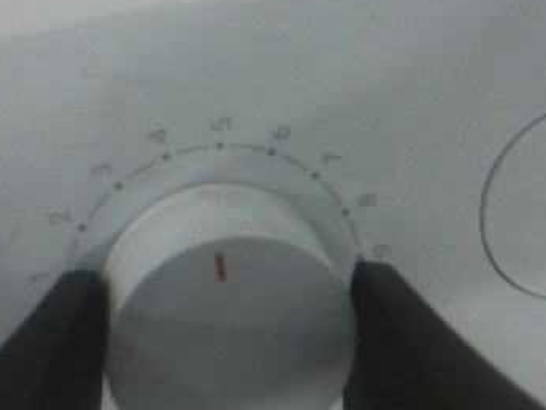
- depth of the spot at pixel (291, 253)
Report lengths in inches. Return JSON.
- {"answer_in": 4.2}
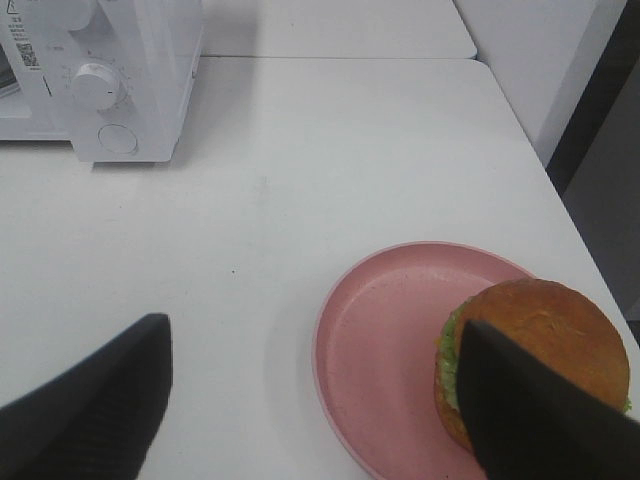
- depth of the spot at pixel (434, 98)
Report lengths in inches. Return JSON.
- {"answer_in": 25.0}
